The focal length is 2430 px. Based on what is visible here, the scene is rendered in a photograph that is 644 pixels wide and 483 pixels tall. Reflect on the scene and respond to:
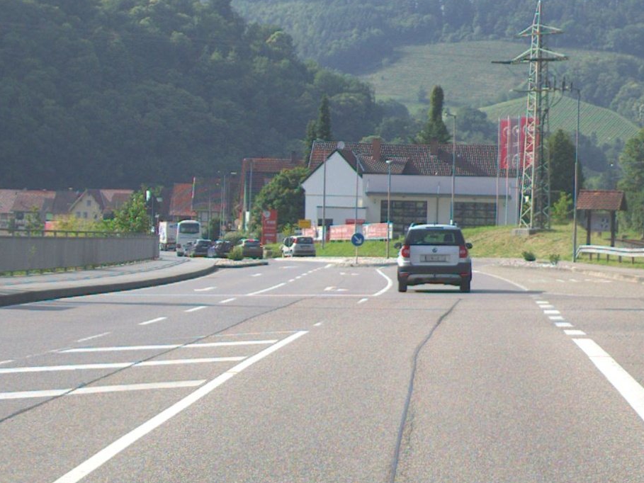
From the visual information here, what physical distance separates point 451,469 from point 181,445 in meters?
2.15

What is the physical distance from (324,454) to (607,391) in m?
6.04

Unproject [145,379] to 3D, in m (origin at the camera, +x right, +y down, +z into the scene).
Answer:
(-1.61, 1.25, 22.22)

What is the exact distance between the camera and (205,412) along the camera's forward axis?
18.6 meters

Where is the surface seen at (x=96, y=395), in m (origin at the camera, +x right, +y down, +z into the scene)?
(-1.88, 1.28, 20.35)

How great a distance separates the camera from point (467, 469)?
14.6 metres

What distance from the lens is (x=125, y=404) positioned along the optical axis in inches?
762

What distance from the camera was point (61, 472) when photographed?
46.4ft

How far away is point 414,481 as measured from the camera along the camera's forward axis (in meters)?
13.9

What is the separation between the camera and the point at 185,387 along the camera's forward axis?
2123 centimetres

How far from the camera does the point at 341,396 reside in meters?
20.3

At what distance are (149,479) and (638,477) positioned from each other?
2869 millimetres

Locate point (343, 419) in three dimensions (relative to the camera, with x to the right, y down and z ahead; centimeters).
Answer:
(16, 132, 1819)

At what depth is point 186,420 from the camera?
58.6ft

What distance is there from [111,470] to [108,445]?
1490mm

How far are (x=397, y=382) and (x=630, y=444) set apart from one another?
615cm

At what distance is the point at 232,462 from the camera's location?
14.9 meters

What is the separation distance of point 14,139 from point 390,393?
29.6m
